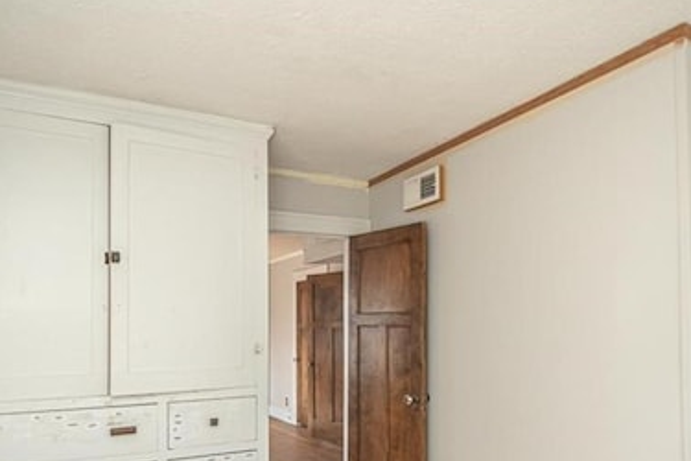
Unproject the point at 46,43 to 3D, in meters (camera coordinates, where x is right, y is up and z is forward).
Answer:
(-1.21, 0.75, 2.19)

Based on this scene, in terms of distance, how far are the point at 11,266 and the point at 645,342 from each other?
281cm

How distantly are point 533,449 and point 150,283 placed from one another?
2.14m

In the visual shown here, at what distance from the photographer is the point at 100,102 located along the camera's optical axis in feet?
8.83

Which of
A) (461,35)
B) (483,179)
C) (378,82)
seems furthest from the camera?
(483,179)

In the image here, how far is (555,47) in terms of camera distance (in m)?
2.34

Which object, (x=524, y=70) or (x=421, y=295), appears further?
(x=421, y=295)

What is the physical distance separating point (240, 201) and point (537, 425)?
77.6 inches

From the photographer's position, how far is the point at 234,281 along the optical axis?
2.92 meters

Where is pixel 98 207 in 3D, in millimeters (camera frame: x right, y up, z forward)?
(-1234, 107, 2623)

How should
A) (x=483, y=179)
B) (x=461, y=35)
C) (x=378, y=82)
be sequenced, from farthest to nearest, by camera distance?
(x=483, y=179) > (x=378, y=82) > (x=461, y=35)

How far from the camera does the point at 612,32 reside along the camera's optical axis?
224 centimetres

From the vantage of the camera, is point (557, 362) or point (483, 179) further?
point (483, 179)

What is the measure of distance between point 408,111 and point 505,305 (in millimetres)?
1188

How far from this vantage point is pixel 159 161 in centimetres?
280

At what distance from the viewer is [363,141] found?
3.44m

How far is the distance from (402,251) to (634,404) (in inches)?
68.2

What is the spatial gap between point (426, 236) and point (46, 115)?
2289 mm

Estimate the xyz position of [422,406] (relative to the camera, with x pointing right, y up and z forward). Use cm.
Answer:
(49, -113, 332)

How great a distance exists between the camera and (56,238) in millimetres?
2503

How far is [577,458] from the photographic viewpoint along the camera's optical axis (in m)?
2.44

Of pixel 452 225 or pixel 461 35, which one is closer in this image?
pixel 461 35

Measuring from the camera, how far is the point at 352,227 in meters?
4.21
